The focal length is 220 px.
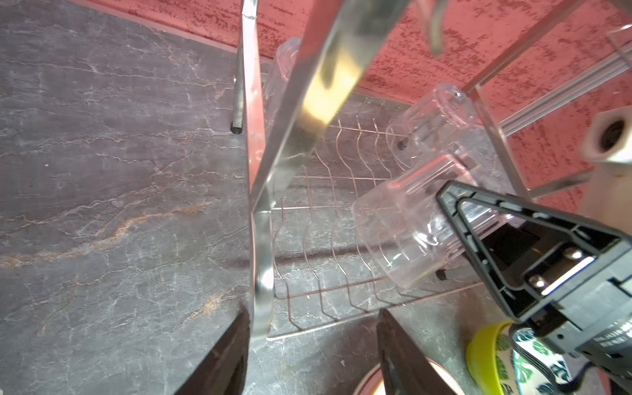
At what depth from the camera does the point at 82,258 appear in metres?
0.204

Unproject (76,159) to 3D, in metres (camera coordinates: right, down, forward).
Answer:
(-0.244, -0.035, 0.229)

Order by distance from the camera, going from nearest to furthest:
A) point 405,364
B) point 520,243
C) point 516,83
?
point 405,364 < point 520,243 < point 516,83

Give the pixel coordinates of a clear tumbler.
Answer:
(403, 235)

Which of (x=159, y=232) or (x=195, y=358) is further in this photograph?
(x=159, y=232)

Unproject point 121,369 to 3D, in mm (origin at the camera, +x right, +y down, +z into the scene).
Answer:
(-165, 139, 190)

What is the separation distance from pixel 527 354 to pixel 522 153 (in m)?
0.563

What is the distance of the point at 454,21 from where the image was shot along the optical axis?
373mm

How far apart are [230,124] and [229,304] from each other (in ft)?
0.713

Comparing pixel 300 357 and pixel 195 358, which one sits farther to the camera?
pixel 300 357

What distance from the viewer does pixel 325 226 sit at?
0.315m

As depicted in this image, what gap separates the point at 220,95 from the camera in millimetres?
322

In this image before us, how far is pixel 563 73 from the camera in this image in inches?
19.94

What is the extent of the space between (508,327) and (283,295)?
30.4cm

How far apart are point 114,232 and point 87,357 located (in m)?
0.100

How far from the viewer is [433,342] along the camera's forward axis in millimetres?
319

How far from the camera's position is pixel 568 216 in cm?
11.7

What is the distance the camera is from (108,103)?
0.849 ft
